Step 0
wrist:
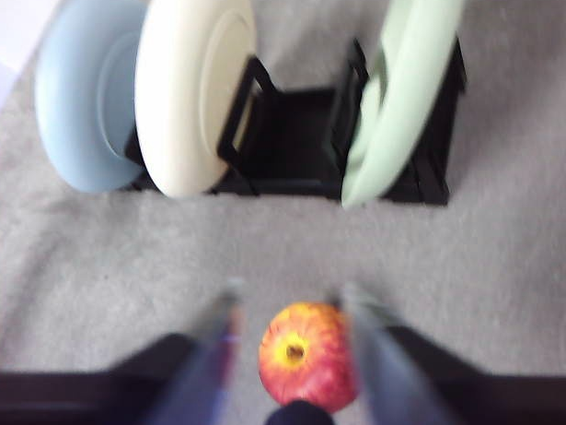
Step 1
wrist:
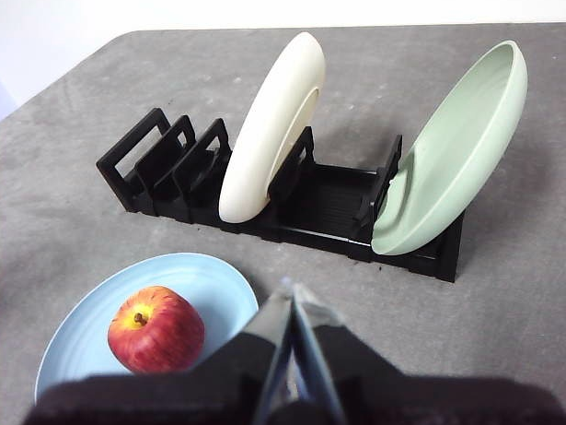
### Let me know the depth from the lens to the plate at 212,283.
I'd estimate 0.415 meters.

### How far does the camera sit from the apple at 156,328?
About 0.321 meters from the camera.

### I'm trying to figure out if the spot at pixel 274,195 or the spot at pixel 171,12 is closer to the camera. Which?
The spot at pixel 274,195 is closest.

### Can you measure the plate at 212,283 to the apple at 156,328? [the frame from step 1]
My estimate is 0.100 meters.

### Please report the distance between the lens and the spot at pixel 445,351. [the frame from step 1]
Its depth is about 0.331 meters.

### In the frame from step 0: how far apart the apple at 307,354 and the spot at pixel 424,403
That's roughly 0.191 meters.

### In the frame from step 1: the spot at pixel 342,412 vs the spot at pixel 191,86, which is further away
The farther one is the spot at pixel 191,86.

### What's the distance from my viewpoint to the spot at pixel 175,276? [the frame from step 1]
I'd estimate 0.429 meters.

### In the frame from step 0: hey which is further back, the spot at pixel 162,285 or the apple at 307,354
The spot at pixel 162,285 is farther.

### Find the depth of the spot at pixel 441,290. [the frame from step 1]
About 0.369 meters from the camera.

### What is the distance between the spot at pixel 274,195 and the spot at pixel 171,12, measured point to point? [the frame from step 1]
Roughly 0.709 meters in a straight line.

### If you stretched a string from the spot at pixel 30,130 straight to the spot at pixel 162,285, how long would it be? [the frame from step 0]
I'd say 0.460 meters.

